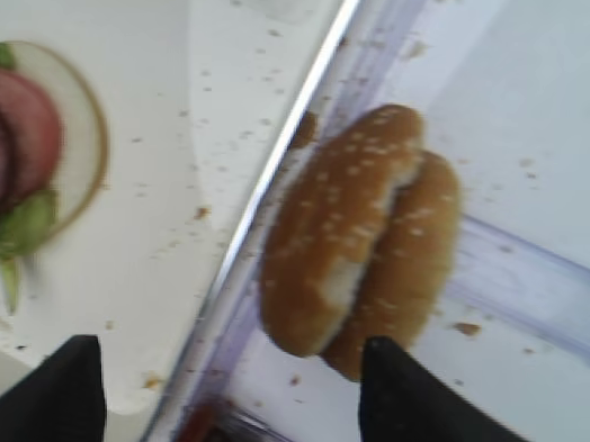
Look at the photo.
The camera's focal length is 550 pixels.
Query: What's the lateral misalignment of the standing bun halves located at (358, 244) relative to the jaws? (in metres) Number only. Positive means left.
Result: -0.034
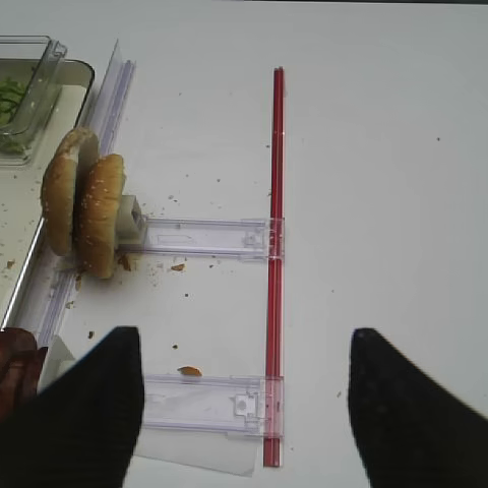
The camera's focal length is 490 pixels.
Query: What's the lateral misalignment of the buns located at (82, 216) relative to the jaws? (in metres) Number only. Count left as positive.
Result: +0.109
